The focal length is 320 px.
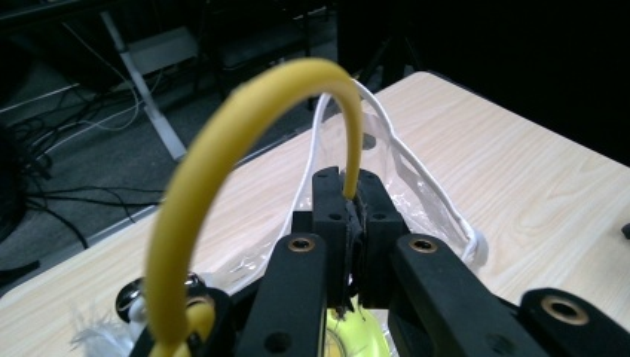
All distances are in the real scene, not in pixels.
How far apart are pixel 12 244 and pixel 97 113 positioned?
0.83 m

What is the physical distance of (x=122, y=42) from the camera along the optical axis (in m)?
1.42

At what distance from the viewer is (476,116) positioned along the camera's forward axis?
1.904ft

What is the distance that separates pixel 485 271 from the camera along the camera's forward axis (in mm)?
386

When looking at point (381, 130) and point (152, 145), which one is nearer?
point (381, 130)

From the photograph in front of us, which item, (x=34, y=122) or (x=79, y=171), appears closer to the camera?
(x=79, y=171)

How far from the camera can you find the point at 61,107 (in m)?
1.86

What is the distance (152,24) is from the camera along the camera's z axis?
5.387 feet

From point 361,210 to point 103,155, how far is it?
5.935ft

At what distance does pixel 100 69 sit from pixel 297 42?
1190mm

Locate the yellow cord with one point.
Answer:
(245,142)

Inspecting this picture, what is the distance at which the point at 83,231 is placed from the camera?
1.27 metres

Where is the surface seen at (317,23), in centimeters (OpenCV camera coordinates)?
(1.5, -116.8, 241.3)

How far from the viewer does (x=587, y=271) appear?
14.99 inches

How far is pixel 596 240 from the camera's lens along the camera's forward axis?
40.8 centimetres

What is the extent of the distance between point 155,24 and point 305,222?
1.94 metres

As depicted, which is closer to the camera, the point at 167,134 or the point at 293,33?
the point at 293,33

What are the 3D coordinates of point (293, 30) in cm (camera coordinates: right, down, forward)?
(-9.1, -61.8, 134.1)
